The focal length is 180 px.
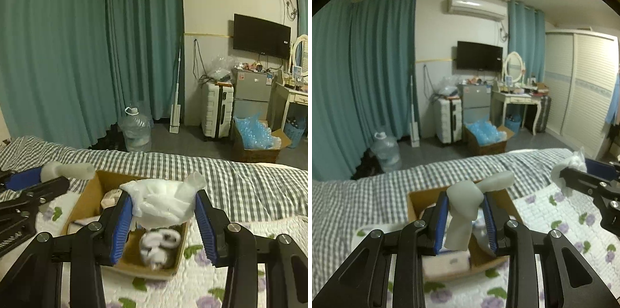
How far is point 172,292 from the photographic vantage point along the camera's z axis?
10.77 inches

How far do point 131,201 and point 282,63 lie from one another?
7.522 feet

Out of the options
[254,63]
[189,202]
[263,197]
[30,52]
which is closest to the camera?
[189,202]

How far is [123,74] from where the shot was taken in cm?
202.2

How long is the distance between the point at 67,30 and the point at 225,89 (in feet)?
5.00

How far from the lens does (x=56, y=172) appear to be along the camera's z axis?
0.17 meters

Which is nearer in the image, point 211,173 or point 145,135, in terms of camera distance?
point 211,173

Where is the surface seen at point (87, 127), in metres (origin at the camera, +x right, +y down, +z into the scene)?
(-0.672, -0.261, 1.691)

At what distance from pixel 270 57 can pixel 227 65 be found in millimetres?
602

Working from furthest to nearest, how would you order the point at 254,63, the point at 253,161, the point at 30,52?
1. the point at 254,63
2. the point at 253,161
3. the point at 30,52

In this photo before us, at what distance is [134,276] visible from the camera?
0.31m

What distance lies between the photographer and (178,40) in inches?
68.61

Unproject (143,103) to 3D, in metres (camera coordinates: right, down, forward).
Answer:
(-0.127, -0.636, 2.176)

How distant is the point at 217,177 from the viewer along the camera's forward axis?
0.49m

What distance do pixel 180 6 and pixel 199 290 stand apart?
225.2 centimetres

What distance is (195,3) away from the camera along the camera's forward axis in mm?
1387

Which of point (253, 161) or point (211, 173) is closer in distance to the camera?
point (211, 173)

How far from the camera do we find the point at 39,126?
1.06m

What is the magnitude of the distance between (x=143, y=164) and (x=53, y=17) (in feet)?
4.41

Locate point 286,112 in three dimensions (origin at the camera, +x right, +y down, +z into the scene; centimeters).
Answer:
(137.9, -42.4, 145.1)

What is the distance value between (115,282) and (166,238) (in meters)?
0.16

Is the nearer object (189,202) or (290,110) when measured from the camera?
(189,202)

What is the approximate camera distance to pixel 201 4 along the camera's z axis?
1383 millimetres
